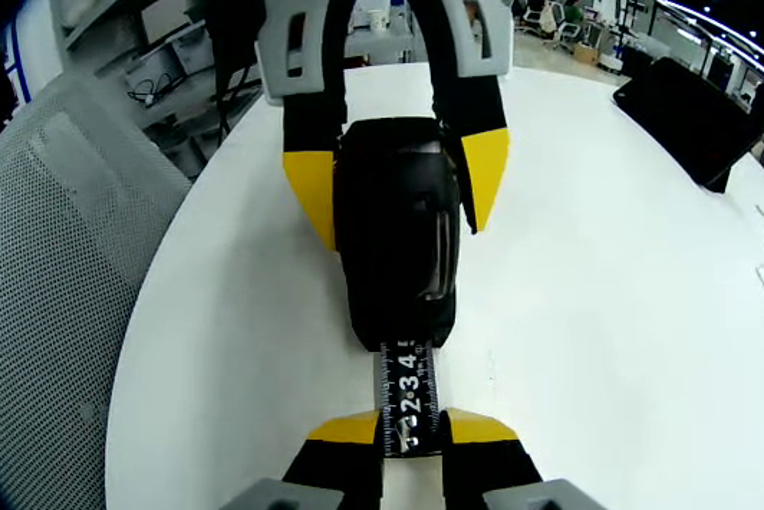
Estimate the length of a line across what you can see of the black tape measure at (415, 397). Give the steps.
Physical size ~ 2.3 cm
Edge pixels: (381, 400), (436, 396)
Size in the image = sqrt((436 - 381)**2 + (400 - 396)**2) = 55 px
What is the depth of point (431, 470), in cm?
10.9
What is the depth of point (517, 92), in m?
0.33
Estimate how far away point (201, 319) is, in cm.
15.5
